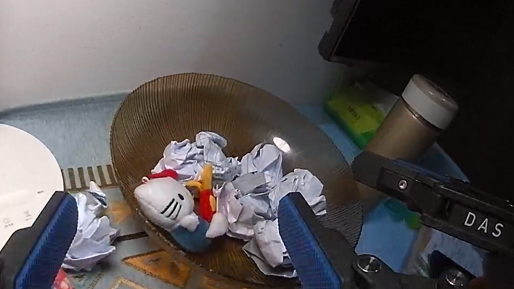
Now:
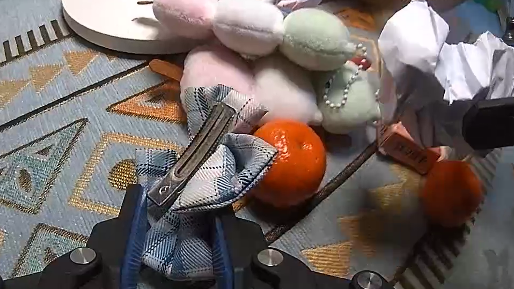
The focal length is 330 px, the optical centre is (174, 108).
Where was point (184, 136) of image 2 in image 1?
out of view
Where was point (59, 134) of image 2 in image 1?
out of view
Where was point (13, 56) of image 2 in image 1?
out of view
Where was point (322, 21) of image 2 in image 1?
out of view
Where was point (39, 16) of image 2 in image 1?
out of view
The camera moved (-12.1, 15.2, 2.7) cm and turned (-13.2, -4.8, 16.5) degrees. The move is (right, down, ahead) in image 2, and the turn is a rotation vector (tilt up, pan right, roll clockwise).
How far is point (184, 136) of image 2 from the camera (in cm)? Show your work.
In image 1: out of view, so can't triangulate
Depth by eye ≈ 17.6 cm
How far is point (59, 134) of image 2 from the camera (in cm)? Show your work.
In image 1: out of view, so can't triangulate
Depth by eye ≈ 17.5 cm
